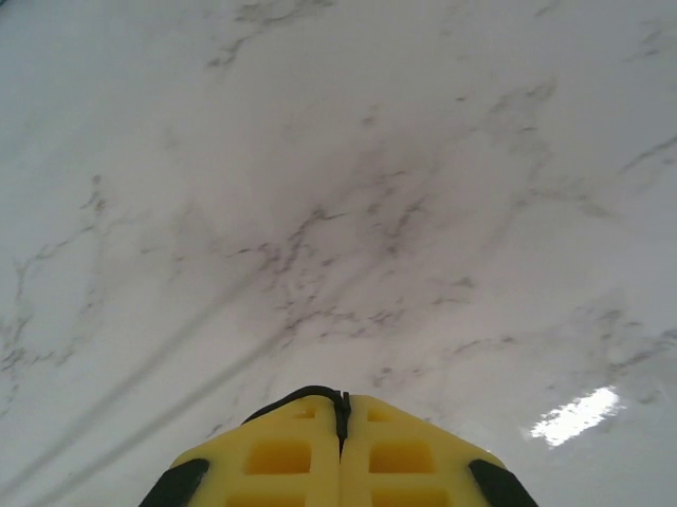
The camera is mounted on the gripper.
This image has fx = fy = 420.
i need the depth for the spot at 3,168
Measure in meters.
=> 0.174
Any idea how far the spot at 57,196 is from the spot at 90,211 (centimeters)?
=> 1.7
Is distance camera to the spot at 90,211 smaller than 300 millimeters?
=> Yes
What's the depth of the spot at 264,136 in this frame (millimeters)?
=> 151
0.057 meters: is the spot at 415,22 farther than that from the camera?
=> Yes
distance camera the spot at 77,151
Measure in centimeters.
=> 16.7
